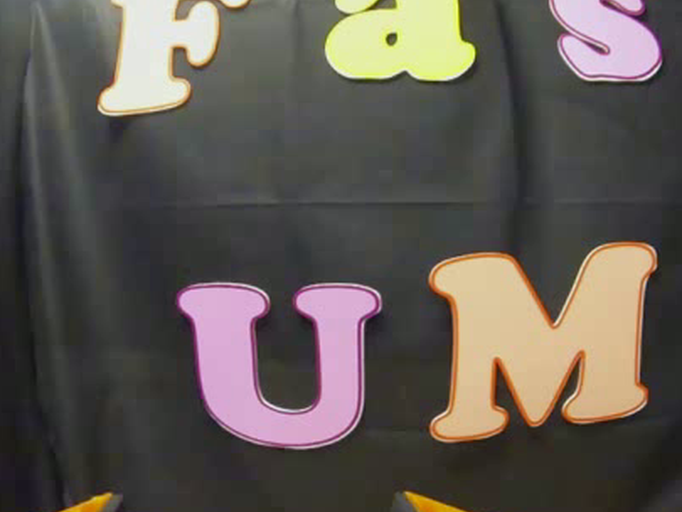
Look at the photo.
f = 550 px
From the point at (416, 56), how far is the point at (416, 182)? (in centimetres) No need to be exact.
~23 cm
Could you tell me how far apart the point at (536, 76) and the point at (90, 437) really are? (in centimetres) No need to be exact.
~97 cm
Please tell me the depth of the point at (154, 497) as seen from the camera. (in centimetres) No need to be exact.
~77 cm
